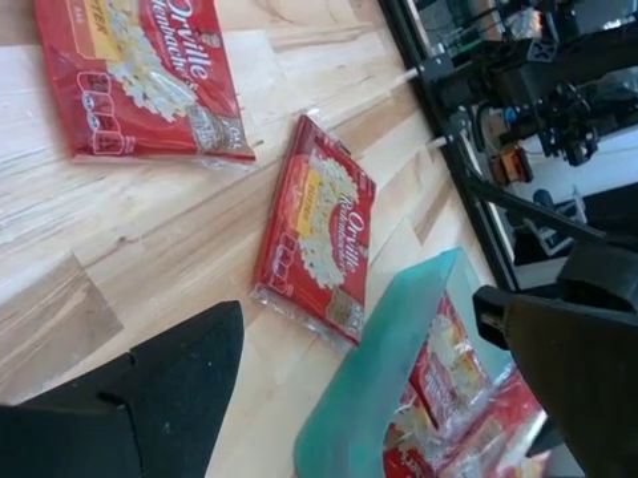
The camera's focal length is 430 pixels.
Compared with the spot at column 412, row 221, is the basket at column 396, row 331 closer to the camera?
Yes.
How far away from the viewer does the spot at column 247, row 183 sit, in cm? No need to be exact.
It's roughly 29 centimeters from the lens.
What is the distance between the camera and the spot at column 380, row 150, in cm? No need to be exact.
The depth is 49 centimeters.
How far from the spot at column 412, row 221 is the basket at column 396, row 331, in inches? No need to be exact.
Looks like 8 inches.
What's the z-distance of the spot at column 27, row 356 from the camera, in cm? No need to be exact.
Looks like 17 centimeters.
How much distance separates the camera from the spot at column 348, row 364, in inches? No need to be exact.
It's 13 inches away.
